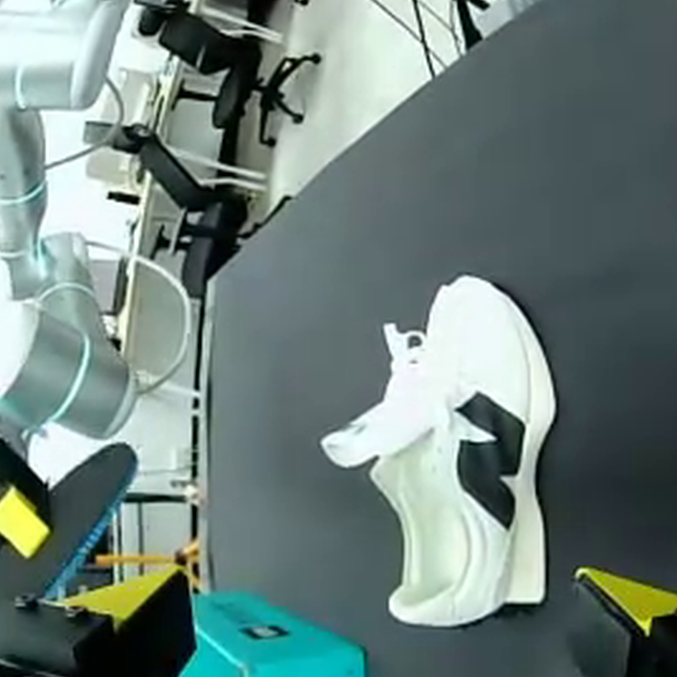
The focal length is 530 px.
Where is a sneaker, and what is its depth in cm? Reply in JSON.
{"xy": [458, 425], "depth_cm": 39.5}
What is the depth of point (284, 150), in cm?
301.3
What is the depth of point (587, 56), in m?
0.409
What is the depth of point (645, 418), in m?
0.352
